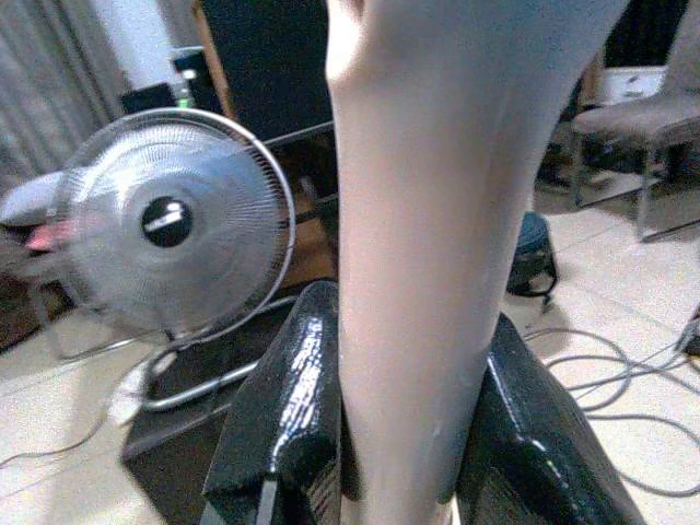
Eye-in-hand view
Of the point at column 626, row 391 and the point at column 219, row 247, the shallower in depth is the point at column 219, row 247.
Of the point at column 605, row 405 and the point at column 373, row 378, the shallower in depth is the point at column 373, row 378.
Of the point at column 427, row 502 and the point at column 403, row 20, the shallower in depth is the point at column 403, row 20.
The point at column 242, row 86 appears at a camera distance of 93.8 cm.
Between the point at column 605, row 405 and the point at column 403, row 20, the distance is 112.6 cm.
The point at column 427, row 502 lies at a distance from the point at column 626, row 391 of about 112.6 cm.
